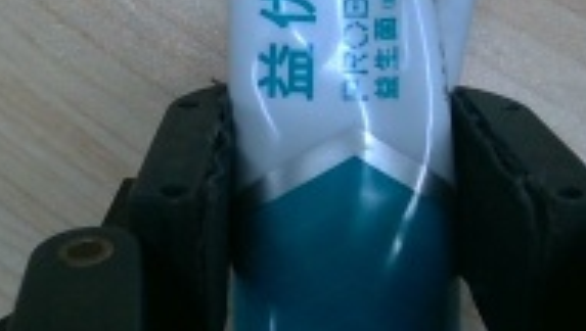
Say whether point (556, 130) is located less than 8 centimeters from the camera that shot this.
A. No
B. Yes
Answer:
A
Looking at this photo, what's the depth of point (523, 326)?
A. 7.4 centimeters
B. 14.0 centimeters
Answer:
A
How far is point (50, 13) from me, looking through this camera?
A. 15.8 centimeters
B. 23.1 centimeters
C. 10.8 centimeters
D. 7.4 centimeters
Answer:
C
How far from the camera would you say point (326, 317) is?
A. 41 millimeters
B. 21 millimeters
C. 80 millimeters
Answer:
C
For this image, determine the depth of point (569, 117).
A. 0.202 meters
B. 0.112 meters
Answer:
B
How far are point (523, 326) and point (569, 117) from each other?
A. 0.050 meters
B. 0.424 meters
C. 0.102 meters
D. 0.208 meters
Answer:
A
